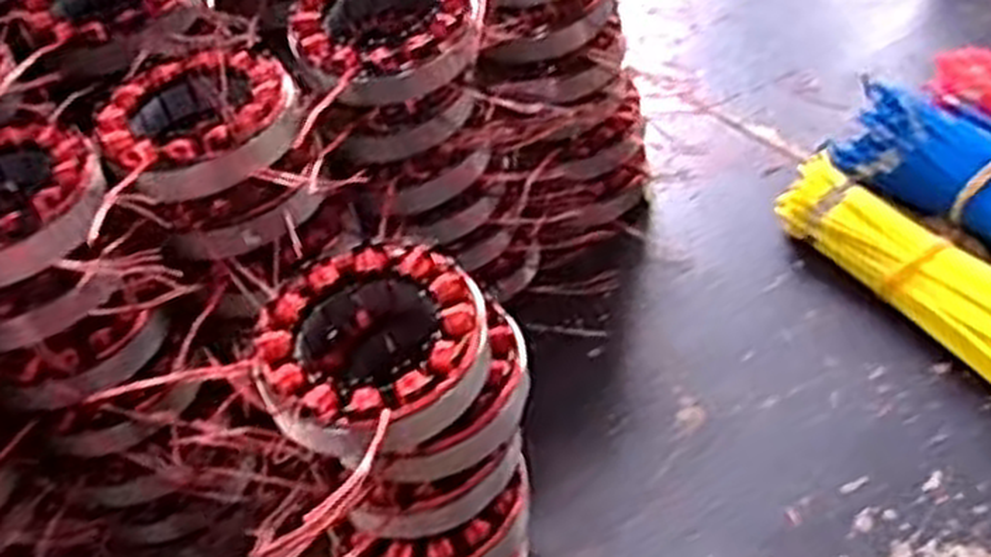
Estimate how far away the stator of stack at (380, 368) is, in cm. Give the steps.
Edges: (251, 347), (491, 347)
Physical size ~ 9.2 cm
Apparent size = 491 - 251 = 240 px
Focal length ~ 1030 px
Distance from the camera = focal length * physical size / apparent size = 1030 * 9.2 / 240 = 39.5 cm
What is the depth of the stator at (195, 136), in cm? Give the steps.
Edges: (94, 128), (296, 128)
Physical size ~ 9.0 cm
Apparent size = 296 - 94 = 202 px
Distance from the camera = focal length * physical size / apparent size = 1030 * 9.0 / 202 = 45.9 cm
